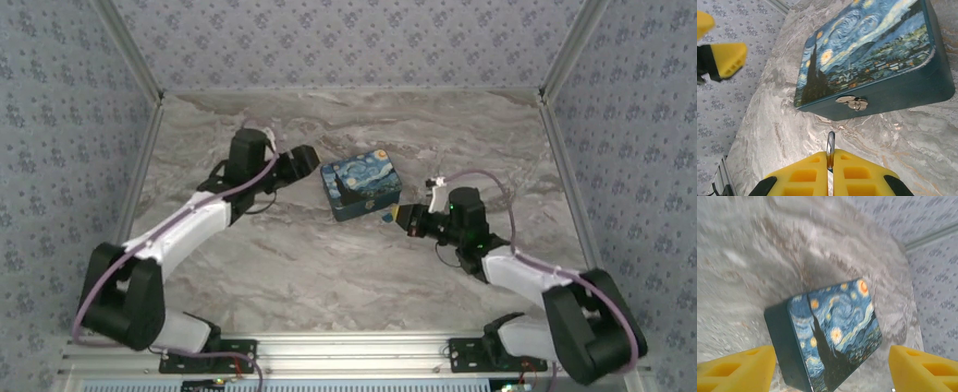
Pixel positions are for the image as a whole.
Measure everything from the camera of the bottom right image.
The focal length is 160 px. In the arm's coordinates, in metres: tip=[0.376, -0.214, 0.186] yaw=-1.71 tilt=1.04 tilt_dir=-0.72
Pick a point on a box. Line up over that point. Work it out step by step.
Box: pixel (836, 334)
Spot straight below the gripper: (745, 354)
Error right in the image ~ 0.093 m
Error up in the image ~ 0.026 m
Image right, in the arm's axes = (cos(yaw), sin(yaw)) = (cos(-1.71), sin(-1.71)) = (-0.139, -0.990)
Image up, in the arm's axes = (-sin(yaw), cos(yaw)) = (0.990, -0.139)
Move = error right * image right + error up * image up = 0.093 * (-0.139, -0.990) + 0.026 * (0.990, -0.139) = (0.013, -0.096) m
Goal = tip + move = (0.376, -0.214) + (0.013, -0.096) = (0.389, -0.310) m
Distance to move = sqrt(0.013**2 + (-0.096)**2) = 0.097 m
Lined up to begin with (within 0.02 m)? 0.097 >= 0.02, so no
